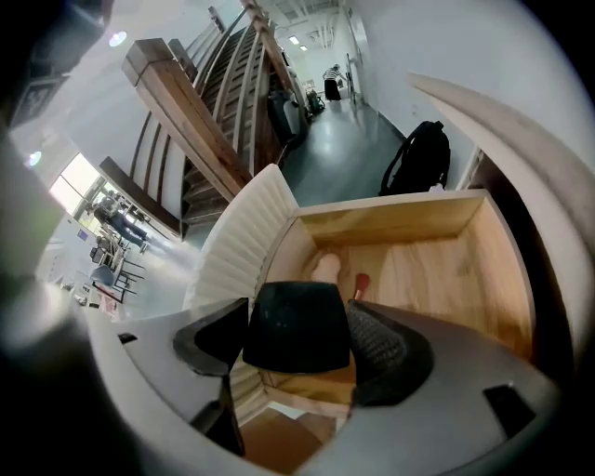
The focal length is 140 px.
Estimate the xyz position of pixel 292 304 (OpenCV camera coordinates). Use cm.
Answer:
(-0.3, 5.1, 9.7)

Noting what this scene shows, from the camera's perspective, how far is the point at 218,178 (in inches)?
27.02

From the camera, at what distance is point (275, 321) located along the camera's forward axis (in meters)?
0.094

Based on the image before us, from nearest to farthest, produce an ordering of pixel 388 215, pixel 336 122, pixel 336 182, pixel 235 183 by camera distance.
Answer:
pixel 388 215 → pixel 235 183 → pixel 336 182 → pixel 336 122

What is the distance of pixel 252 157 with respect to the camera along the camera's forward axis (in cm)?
107.8

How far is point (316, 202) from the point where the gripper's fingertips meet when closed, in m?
1.118

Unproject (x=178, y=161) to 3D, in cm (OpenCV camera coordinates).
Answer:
(-169.7, -106.6, 152.9)

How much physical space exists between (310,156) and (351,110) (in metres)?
1.802

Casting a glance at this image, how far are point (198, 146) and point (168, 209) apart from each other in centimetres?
164.5

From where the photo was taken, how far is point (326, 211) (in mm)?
183

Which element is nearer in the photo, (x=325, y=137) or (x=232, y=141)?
(x=232, y=141)

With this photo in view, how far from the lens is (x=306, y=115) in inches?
84.67

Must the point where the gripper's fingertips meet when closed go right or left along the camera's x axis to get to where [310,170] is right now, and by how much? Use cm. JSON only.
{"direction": "right", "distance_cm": 15.3}

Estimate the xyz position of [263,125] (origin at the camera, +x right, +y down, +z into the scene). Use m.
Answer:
(-0.333, -1.129, 1.204)

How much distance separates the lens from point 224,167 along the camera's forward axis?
63.3 centimetres

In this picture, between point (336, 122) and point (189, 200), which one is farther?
point (336, 122)

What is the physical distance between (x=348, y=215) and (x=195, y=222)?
2018 millimetres

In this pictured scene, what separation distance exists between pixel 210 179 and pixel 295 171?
0.980 m

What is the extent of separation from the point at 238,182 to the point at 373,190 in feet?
3.237

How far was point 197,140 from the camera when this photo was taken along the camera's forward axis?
492 millimetres

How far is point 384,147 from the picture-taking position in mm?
1203

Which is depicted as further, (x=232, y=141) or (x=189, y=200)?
(x=189, y=200)

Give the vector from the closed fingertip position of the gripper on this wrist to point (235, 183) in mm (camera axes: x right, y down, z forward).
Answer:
(-328, -340, 612)

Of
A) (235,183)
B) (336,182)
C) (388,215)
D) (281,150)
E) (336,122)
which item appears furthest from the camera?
(336,122)

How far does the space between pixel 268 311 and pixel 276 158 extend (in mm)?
1652

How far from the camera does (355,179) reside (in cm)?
113.3
